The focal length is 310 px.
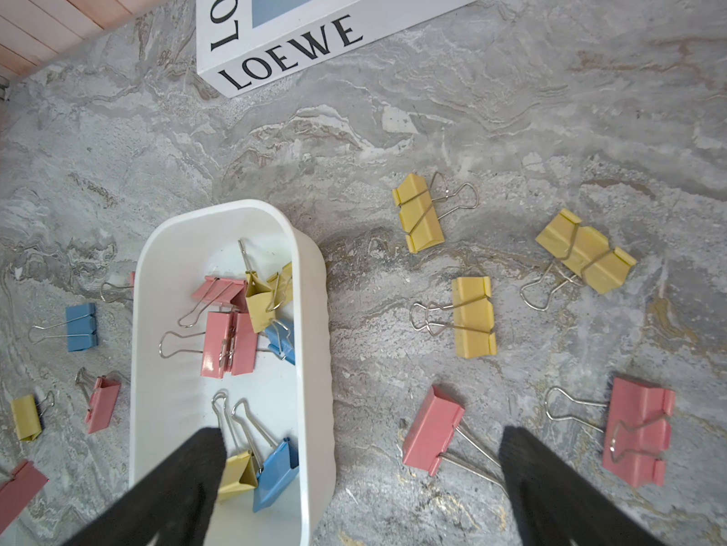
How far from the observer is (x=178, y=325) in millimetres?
289

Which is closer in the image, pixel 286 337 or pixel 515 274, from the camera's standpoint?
pixel 515 274

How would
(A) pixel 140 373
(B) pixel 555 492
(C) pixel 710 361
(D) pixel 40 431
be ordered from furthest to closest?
(D) pixel 40 431 → (A) pixel 140 373 → (C) pixel 710 361 → (B) pixel 555 492

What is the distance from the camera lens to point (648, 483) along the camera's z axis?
183 millimetres

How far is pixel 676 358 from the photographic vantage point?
0.596 feet

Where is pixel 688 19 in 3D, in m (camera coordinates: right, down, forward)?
(0.206, -0.150, 0.191)

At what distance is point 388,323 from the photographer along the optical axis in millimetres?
245

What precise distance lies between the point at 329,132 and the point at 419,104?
0.083 metres

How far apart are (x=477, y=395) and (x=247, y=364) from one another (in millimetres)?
195

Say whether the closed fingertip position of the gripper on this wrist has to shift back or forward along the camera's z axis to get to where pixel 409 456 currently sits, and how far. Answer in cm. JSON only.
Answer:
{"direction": "forward", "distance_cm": 11.8}

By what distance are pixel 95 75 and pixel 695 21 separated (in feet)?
2.109

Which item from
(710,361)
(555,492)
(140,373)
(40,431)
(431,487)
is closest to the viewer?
(555,492)

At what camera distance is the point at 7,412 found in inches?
17.02

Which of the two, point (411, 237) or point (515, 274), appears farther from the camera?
point (411, 237)

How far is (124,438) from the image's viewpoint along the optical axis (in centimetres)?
34.4

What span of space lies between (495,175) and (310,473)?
0.751ft

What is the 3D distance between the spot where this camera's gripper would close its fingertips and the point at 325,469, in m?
0.150

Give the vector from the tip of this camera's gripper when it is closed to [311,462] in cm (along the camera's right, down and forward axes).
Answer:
(-3.4, 6.3, 10.0)

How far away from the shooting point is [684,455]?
0.178 metres

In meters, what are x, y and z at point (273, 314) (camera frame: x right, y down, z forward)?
(-0.076, 0.032, 0.256)

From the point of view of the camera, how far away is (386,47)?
26.5 centimetres

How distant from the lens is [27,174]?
0.471 metres

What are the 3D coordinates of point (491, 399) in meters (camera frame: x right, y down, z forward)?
(0.090, 0.082, 0.215)

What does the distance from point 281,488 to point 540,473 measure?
0.781ft

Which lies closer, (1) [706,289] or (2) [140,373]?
(1) [706,289]

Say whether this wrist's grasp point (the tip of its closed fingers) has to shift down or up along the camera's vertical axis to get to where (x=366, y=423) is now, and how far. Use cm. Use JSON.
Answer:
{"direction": "down", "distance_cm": 6.2}

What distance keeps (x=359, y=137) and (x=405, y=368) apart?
187mm
